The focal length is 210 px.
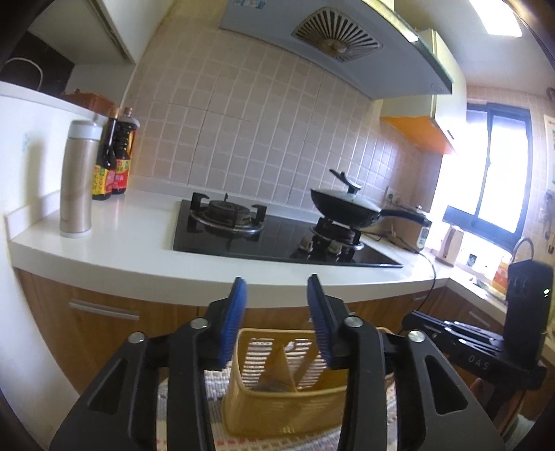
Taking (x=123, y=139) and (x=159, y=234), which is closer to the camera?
(x=159, y=234)

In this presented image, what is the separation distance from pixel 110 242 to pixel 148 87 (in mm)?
681

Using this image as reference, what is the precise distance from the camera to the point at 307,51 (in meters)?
0.714

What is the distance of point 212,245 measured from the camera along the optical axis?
42.0 centimetres

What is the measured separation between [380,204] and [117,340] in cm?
139.0

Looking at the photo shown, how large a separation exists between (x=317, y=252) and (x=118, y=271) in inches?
18.35

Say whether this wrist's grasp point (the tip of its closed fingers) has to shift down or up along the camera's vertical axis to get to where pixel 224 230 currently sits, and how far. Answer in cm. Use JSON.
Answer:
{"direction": "up", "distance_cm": 3.3}

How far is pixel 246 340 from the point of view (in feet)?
0.602

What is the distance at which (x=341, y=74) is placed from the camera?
0.830 meters

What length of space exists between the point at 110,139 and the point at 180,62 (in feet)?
1.464

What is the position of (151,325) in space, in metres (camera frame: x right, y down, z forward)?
(-0.218, 0.165, 0.295)

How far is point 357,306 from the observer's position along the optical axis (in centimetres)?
49.5

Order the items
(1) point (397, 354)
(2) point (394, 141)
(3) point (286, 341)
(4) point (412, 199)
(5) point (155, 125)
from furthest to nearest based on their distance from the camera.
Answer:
(4) point (412, 199) > (2) point (394, 141) > (5) point (155, 125) > (3) point (286, 341) > (1) point (397, 354)

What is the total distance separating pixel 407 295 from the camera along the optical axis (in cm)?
61.4

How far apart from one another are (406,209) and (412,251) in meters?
0.242

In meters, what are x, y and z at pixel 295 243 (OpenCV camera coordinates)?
(0.050, 0.038, 0.592)

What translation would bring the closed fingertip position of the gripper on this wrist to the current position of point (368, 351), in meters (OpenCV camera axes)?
(0.032, 0.008, -0.069)

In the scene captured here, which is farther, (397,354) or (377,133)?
(377,133)

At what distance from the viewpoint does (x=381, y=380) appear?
0.162 feet

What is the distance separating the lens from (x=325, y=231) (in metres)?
0.763

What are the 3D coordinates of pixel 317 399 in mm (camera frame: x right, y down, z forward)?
(32, 137, 131)

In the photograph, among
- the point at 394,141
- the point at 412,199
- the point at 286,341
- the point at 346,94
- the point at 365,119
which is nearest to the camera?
the point at 286,341

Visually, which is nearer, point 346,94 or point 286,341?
point 286,341

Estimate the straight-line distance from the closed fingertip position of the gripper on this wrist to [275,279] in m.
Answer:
0.241

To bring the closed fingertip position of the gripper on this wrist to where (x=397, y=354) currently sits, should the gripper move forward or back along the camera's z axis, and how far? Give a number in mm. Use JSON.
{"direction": "back", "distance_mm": 64}

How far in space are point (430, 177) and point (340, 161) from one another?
787 millimetres

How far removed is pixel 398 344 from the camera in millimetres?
70
